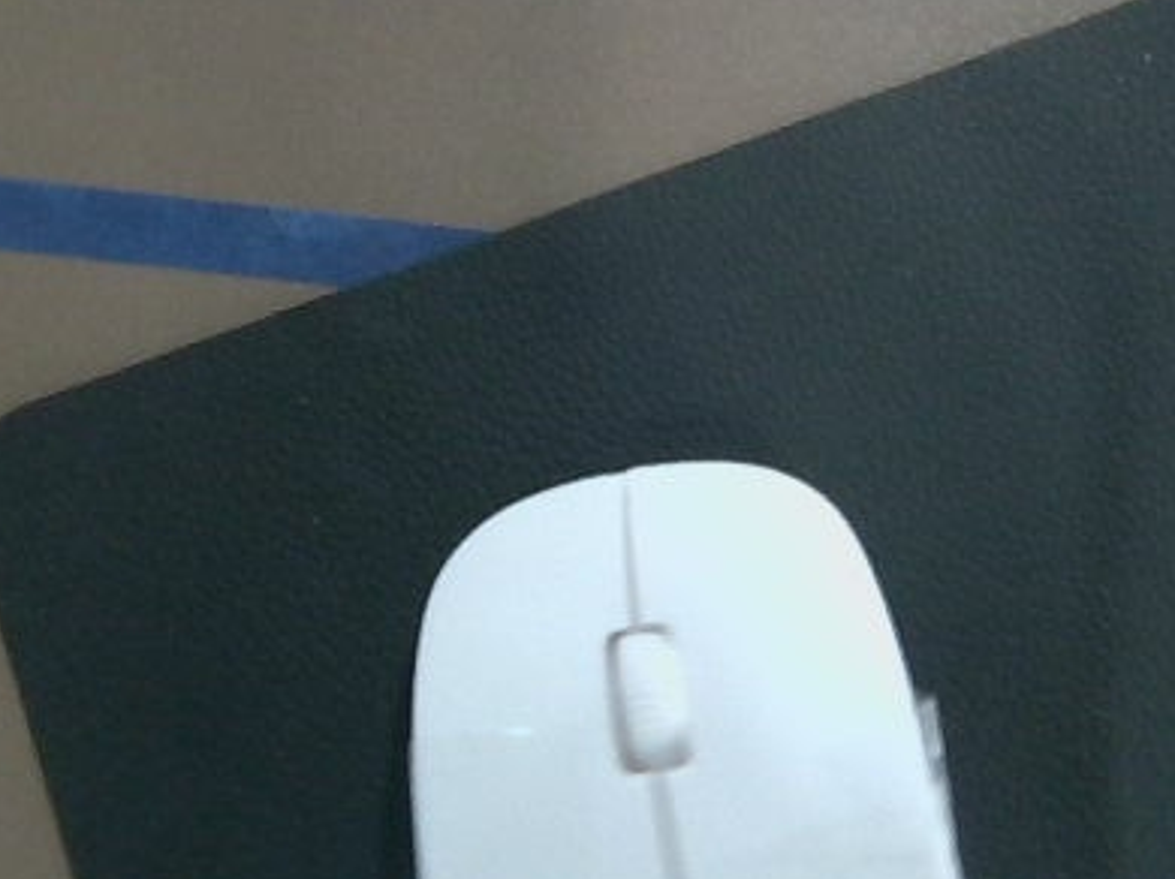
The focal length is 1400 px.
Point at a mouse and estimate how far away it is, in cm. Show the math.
Location: (682, 823)
Edges: (413, 795), (930, 755)
Size in pixels = √((930 − 413)² + (795 − 755)²) = 519 px
True size ≈ 5.5 cm
Distance = focal length × true size / size in pixels = 1400 × 5.5 / 519 = 14.8 cm
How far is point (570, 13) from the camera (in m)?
0.197
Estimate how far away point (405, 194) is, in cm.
19.2
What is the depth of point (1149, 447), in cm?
18.5
